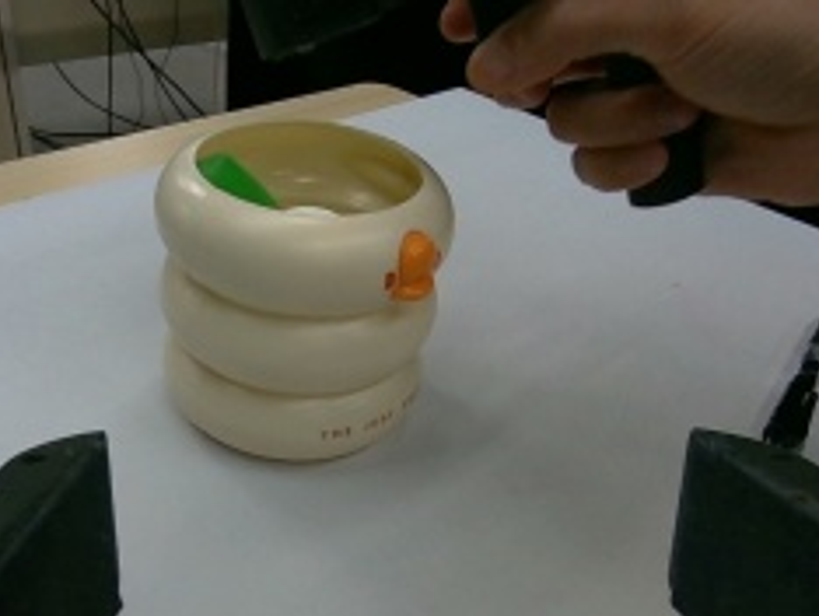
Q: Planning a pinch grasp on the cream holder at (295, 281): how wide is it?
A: 92 mm.
